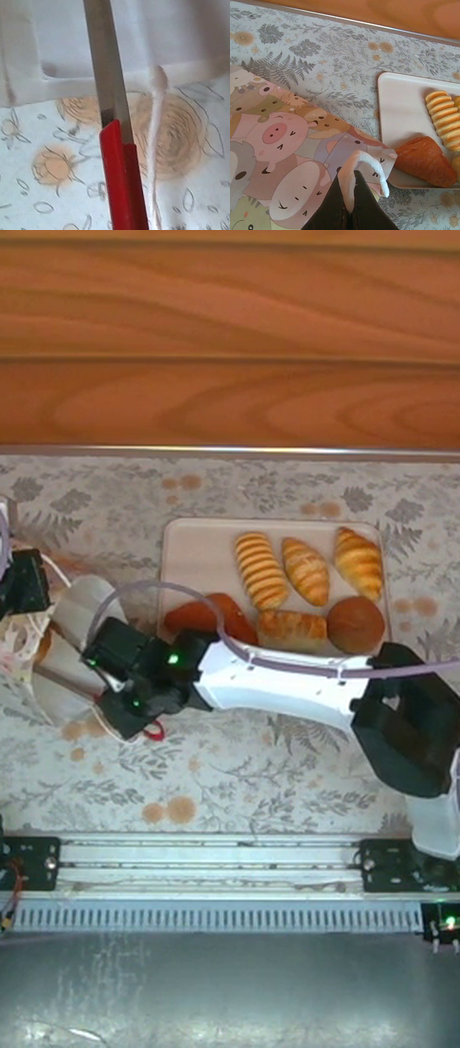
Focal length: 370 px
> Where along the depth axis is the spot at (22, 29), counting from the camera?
18.7 cm
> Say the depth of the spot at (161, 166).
16.4 cm
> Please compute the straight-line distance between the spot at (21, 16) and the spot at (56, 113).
4.7 cm
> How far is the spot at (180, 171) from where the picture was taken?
16.1 cm
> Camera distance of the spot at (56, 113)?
18.3 cm
